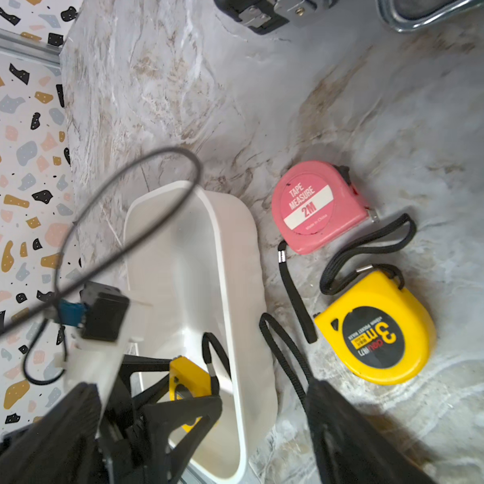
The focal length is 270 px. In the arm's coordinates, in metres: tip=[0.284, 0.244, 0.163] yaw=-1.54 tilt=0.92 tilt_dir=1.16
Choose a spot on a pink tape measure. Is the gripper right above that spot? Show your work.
Pink tape measure: pixel (312, 206)
Spot straight below the gripper: (354, 310)
Gap right in the picture ≈ -0.032 m
Gap up in the picture ≈ 0.062 m
Picture right, in the arm's axes = (cos(yaw), sin(yaw)) = (cos(-1.54), sin(-1.54)) = (0.031, -1.000)
Picture up, in the arm's axes = (-sin(yaw), cos(yaw)) = (1.000, 0.031)
Move = gap right × picture right + gap up × picture up = -0.032 × (0.031, -1.000) + 0.062 × (1.000, 0.031) = (0.061, 0.034) m
Target = tip + move = (0.284, 0.244) + (0.061, 0.034) = (0.345, 0.278) m
Distance to move = √(0.061² + 0.034²) = 0.070 m
Lined up (within 0.02 m)? 0.070 ≥ 0.02, so no
